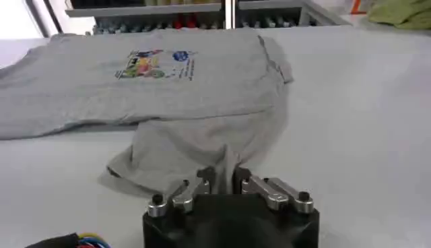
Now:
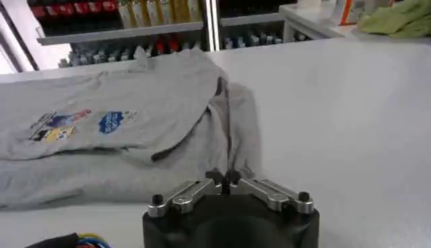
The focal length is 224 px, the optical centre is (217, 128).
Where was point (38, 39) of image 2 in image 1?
[67, 11]
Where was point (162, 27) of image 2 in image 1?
[182, 7]
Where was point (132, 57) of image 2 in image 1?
hidden
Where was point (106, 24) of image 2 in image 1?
out of view
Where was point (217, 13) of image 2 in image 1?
out of view
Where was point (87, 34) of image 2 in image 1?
[110, 7]
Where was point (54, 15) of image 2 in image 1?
out of view
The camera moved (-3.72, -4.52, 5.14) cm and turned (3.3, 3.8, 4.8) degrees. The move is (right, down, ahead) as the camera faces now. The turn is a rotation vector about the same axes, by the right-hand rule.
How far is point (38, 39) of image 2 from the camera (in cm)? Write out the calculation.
Same point in image 1: (67, 11)
Lens distortion: small
Without the rotation = (67, 11) rotated by (-3.3, -3.8, -4.8) degrees = (40, 35)
Shift in y = 35 − 39 = -4 px, too small to triangulate
Depth ≈ 118.7 cm
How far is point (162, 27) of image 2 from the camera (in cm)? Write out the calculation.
Same point in image 1: (182, 7)
Lens distortion: small
Without the rotation = (182, 7) rotated by (-3.3, -3.8, -4.8) degrees = (158, 26)
Shift in x = 158 − 162 = -4 px, too small to triangulate
Depth ≈ 118.8 cm
